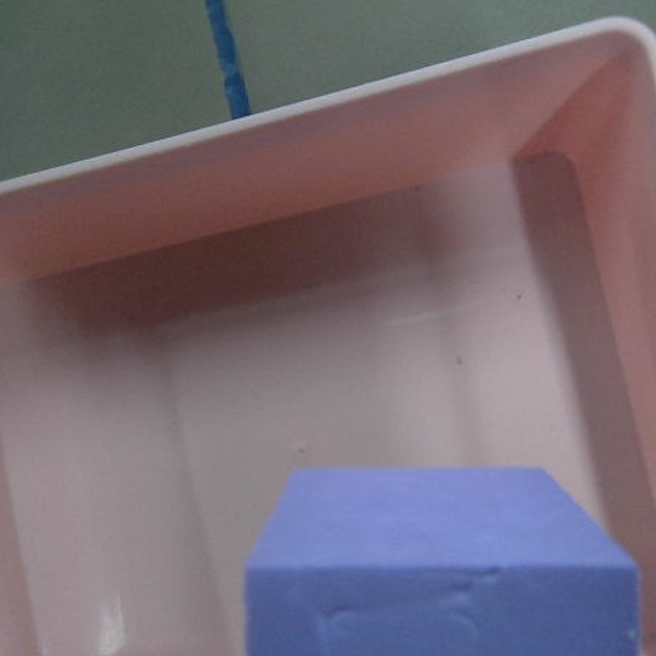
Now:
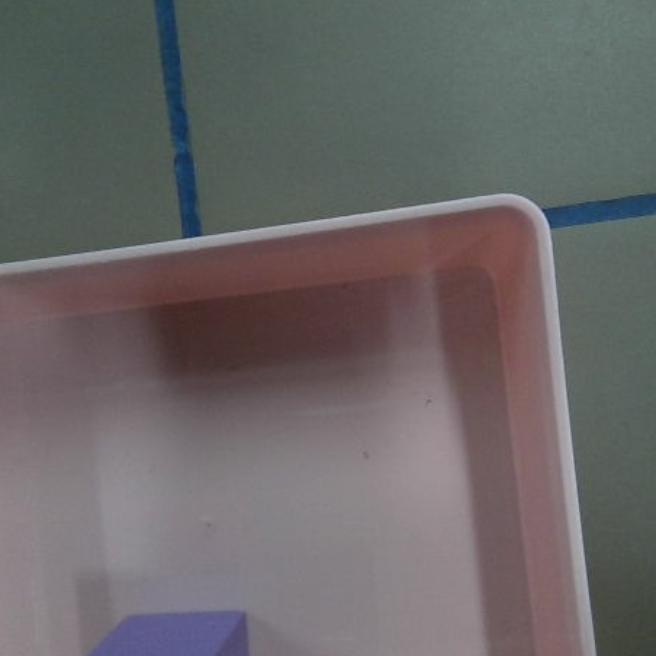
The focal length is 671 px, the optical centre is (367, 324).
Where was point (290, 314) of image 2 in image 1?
[363, 224]
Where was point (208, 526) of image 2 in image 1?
[300, 453]
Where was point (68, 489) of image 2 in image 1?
[150, 432]
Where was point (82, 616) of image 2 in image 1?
[177, 562]
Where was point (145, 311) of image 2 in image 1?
[212, 239]
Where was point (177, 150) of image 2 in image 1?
[227, 73]
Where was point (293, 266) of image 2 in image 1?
[374, 154]
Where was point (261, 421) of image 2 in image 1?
[345, 338]
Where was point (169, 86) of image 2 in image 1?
[211, 7]
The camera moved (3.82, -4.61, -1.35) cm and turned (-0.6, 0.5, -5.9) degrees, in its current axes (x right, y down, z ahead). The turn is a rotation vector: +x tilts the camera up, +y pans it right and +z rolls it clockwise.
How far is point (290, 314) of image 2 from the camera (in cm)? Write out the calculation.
Match in image 1: (363, 224)
Lens distortion: small
Without the rotation = (363, 224) rotated by (0.6, -0.5, 5.9) degrees = (368, 217)
Shift in y = 217 - 314 = -97 px
Pixels from centre = 217 - 324 = -107 px
Depth = (focal length * move down - pixels from centre * move ahead) / shift = (671 * (-4.61) - (-107) * (-1.35)) / (-97) = (-3093.31 - 144.45) / (-97) = -3237.76 / (-97) = 33.4 cm
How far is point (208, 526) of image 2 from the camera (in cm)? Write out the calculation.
Match in image 1: (300, 453)
Lens distortion: small
Without the rotation = (300, 453) rotated by (0.6, -0.5, 5.9) degrees = (282, 438)
Shift in y = 438 - 526 = -88 px
Pixels from centre = 438 - 324 = 114 px
Depth = (focal length * move down - pixels from centre * move ahead) / shift = (671 * (-4.61) - 114 * (-1.35)) / (-88) = (-3093.31 - (-153.9)) / (-88) = -2939.41 / (-88) = 33.4 cm
